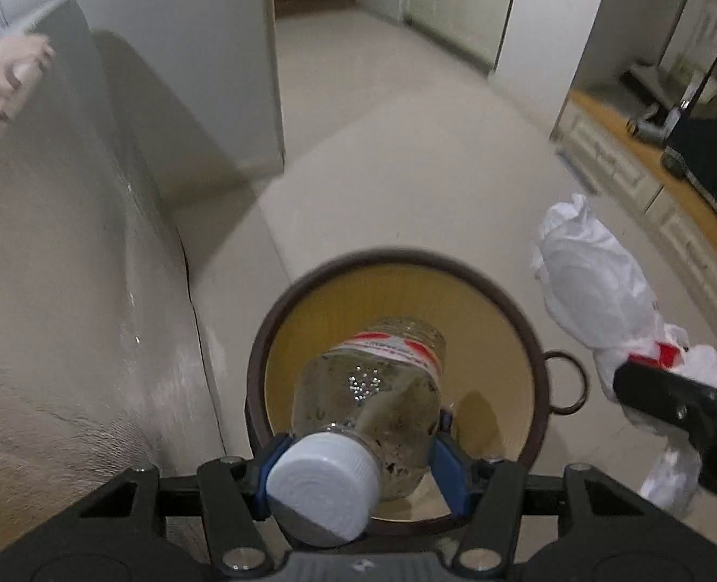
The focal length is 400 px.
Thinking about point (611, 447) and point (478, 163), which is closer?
point (611, 447)

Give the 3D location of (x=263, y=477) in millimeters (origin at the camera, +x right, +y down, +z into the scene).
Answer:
(-27, 51, 100)

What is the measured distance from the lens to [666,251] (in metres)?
1.093

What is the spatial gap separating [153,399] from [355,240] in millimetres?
725

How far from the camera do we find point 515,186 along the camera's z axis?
124.0 cm

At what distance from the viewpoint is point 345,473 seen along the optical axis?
9.4cm

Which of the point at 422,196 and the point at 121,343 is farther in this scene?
the point at 422,196

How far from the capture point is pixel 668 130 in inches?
39.86

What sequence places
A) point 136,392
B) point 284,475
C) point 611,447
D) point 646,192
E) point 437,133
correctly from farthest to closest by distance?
point 437,133 > point 646,192 > point 611,447 > point 136,392 > point 284,475

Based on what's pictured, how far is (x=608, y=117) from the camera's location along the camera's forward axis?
115.6 cm

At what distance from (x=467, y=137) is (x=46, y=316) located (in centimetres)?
144.1

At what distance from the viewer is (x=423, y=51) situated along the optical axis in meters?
1.874

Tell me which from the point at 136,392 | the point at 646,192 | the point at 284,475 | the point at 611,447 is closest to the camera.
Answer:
the point at 284,475

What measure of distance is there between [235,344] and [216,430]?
24.0cm

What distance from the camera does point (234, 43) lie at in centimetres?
82.5

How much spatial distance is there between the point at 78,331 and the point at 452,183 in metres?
1.138

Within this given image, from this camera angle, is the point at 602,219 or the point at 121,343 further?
the point at 602,219

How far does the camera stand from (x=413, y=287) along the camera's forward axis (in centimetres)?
39.8

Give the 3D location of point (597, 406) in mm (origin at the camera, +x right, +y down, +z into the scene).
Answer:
(581, 261, 818)

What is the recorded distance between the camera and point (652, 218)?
1.115 meters

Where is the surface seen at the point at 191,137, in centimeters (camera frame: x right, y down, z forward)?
(-45.0, -43.4, 97.7)

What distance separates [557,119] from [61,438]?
1735mm

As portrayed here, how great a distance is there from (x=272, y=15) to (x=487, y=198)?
82.7 centimetres
